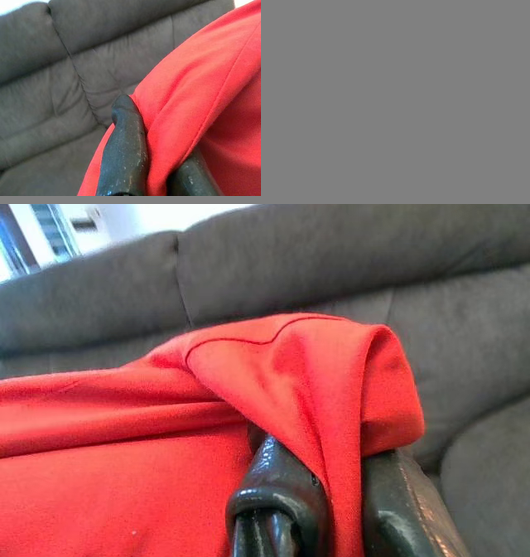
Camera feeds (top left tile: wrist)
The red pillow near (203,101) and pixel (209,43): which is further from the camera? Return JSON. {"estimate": "pixel (209,43)"}
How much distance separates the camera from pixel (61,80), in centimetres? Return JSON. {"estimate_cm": 62.9}
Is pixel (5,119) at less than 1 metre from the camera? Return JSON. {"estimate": true}
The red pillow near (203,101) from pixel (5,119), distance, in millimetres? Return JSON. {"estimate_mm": 747}
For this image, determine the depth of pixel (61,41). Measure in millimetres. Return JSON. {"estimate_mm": 588}
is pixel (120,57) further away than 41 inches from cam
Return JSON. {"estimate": false}
